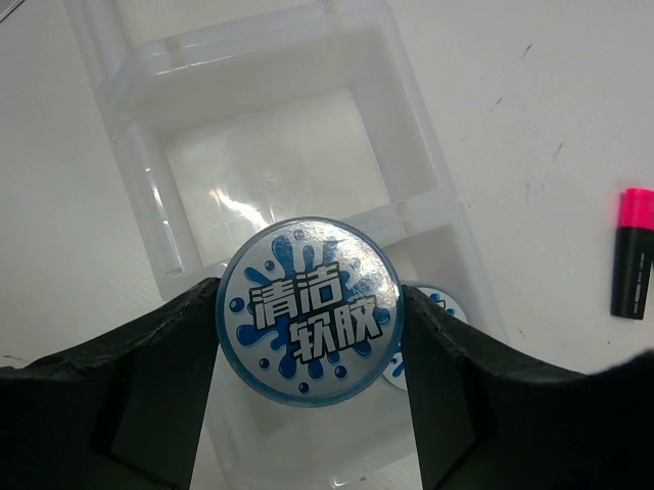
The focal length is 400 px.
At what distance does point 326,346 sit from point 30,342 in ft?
0.750

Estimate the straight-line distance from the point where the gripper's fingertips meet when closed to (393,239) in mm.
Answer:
83

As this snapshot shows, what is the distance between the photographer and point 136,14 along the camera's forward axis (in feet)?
0.918

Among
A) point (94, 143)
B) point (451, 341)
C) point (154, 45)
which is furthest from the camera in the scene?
point (94, 143)

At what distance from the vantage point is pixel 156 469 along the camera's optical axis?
92mm

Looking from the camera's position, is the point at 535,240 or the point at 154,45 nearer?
the point at 154,45

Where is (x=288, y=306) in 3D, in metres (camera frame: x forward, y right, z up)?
(0.135, -0.013, -0.019)

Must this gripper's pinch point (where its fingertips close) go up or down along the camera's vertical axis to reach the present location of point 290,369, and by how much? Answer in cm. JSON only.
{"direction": "down", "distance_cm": 2.3}

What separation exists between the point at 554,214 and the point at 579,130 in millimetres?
78

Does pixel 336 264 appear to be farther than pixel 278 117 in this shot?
No

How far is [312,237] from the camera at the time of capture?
13.8 centimetres

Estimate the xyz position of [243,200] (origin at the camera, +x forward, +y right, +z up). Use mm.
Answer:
(283, -59, 34)

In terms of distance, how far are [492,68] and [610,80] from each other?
111 mm

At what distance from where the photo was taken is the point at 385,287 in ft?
0.450

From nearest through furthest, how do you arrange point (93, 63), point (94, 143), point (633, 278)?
point (93, 63) < point (94, 143) < point (633, 278)

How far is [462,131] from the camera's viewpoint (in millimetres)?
315

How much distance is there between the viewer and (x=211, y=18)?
0.945 feet

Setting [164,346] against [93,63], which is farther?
[93,63]

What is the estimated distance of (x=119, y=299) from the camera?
0.266 metres

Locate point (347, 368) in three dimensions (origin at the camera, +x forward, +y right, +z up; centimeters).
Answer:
(13.3, 0.7, -4.0)

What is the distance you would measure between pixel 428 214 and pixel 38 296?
0.827 ft

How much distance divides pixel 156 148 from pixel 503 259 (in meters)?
0.263

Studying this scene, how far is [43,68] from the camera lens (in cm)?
27.1

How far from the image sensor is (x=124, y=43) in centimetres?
27.3

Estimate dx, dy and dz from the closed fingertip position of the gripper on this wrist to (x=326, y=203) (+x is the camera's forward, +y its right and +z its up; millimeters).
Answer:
(142, 6, 49)

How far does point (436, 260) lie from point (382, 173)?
9.3cm

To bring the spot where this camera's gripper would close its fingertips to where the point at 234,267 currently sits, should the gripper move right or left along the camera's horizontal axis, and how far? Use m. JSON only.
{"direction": "left", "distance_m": 0.025}
